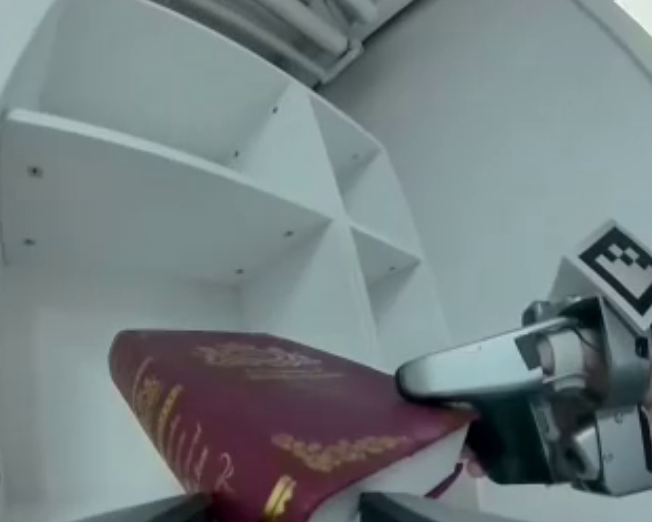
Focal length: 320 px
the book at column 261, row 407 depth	11.6 cm
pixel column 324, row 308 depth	43.3 cm
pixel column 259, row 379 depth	13.9 cm
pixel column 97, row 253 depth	35.8 cm
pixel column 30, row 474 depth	20.5 cm
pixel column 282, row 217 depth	41.6 cm
